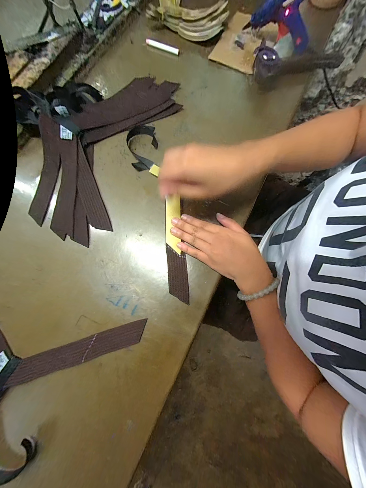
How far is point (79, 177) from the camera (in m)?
0.309
